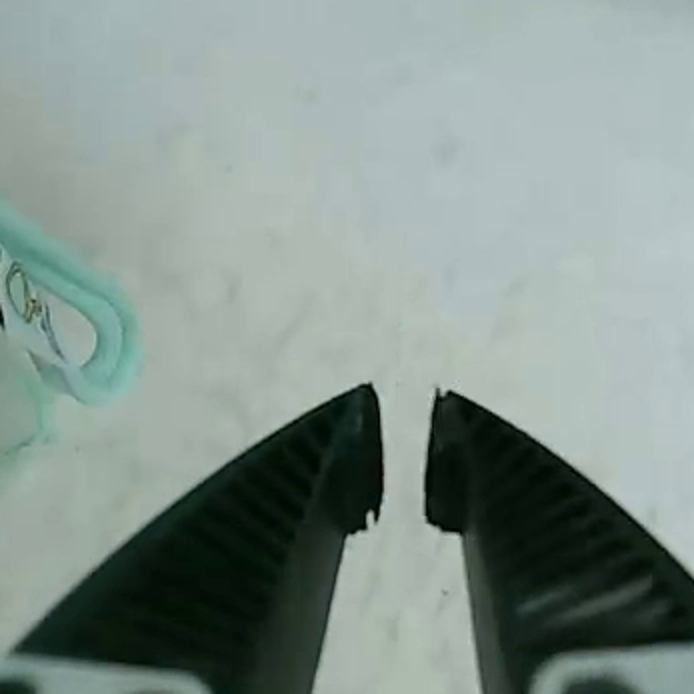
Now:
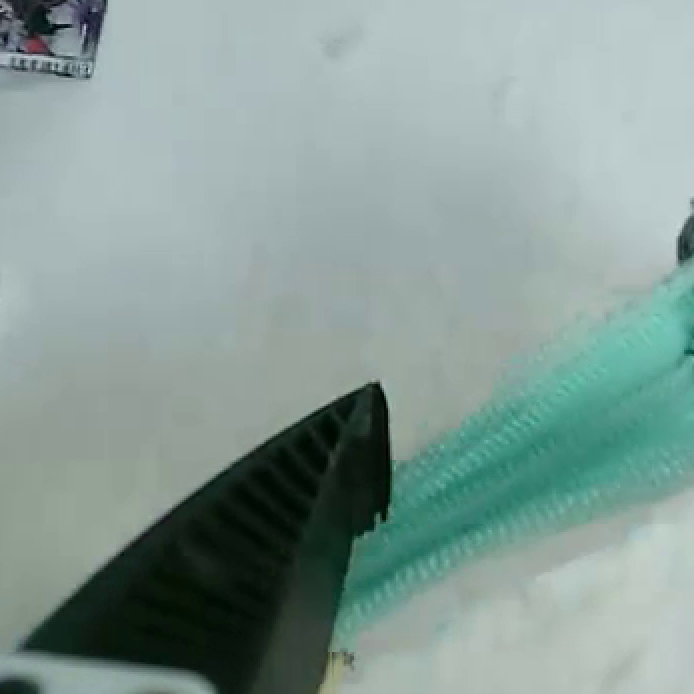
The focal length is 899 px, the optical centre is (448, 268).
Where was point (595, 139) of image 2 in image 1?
[21, 69]
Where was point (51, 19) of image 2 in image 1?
out of view
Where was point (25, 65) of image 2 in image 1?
out of view
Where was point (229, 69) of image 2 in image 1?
out of view
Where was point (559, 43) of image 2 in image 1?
out of view
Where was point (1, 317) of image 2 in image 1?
out of view
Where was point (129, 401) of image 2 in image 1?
out of view
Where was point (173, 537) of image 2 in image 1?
on the gripper
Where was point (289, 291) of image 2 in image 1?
out of view
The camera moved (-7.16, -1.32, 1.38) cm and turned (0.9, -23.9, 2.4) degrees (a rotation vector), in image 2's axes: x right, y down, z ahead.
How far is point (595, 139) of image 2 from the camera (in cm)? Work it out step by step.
Match in image 1: (21, 69)
Lens distortion: small
With the camera's turn undone = (21, 69) rotated by (-0.9, 23.9, -2.4) degrees = (418, 111)
Shift in x = 418 - 595 = -177 px
Pixels from centre = 418 - 448 = -30 px
Depth = (focal length × move right - pixels from centre × move ahead) / shift = (899 × (-7.16) - (-30) × 1.38) / (-177) = (-6436.84 - (-41.4)) / (-177) = -6395.44 / (-177) = 36.1 cm
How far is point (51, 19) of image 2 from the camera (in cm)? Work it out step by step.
Match in image 1: out of view, so can't triangulate
Estimated depth ≈ 44.9 cm
